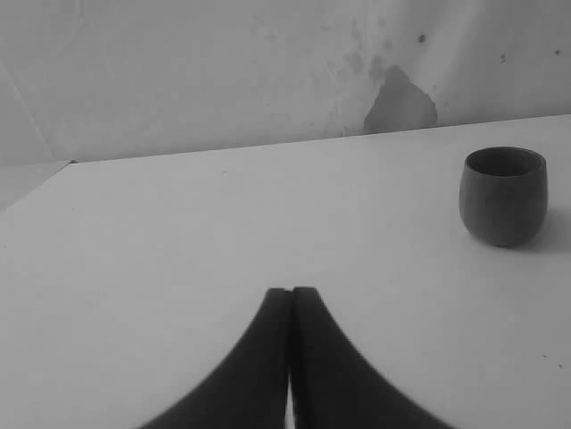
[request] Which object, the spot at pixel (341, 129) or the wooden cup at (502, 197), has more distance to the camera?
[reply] spot at pixel (341, 129)
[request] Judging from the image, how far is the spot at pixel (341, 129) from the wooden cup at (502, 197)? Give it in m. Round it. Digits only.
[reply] 0.36
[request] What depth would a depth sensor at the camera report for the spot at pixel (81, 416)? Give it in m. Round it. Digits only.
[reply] 0.32
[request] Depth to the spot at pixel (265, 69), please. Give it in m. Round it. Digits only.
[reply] 0.68
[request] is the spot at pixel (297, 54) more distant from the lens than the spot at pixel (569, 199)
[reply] Yes
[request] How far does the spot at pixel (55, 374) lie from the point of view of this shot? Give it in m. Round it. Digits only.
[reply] 0.36
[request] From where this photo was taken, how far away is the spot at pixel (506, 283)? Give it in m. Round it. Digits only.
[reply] 0.37
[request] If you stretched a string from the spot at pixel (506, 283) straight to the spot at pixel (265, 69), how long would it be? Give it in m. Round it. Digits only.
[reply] 0.46
